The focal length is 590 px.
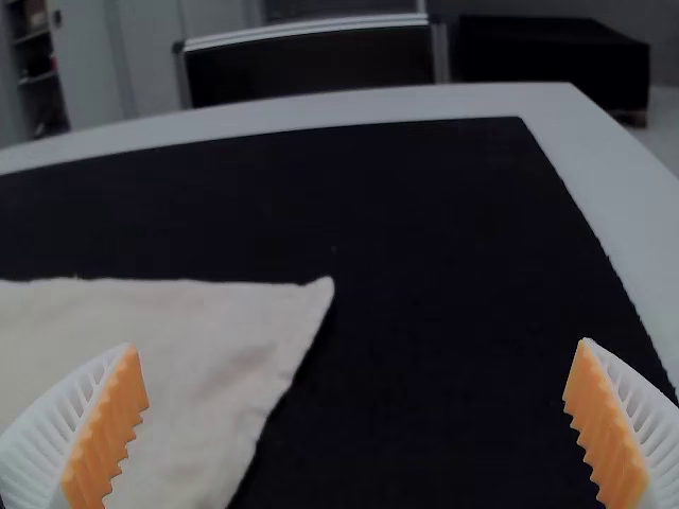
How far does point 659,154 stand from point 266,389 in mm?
2807

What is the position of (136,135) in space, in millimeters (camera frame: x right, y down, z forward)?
(-393, -243, 1008)

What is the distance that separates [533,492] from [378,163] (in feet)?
1.628

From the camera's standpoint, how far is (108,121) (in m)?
3.465

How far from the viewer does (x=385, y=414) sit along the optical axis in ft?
1.183

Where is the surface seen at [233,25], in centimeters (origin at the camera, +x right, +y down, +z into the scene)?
(-67.9, -143.6, 319.3)

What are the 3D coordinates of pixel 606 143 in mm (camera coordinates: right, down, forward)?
(369, -174, 745)

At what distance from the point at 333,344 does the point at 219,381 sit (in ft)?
0.295

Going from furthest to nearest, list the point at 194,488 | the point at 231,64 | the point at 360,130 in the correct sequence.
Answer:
the point at 231,64 → the point at 360,130 → the point at 194,488

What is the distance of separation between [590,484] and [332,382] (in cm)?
18.8

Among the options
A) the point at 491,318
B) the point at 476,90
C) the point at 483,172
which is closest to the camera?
the point at 491,318

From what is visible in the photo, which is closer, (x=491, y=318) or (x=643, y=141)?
(x=491, y=318)

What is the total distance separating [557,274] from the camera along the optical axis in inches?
18.63

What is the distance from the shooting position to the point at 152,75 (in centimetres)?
345.4

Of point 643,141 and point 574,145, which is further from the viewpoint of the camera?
point 643,141

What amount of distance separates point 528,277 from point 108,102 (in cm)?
357.5

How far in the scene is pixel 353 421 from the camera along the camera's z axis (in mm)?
358

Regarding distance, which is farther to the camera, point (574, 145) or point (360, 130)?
point (360, 130)

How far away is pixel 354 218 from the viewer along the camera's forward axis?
0.594m

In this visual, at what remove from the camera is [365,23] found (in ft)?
4.887

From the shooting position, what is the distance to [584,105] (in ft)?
2.987

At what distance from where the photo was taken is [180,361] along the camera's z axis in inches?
16.21

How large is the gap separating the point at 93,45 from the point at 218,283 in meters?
3.381
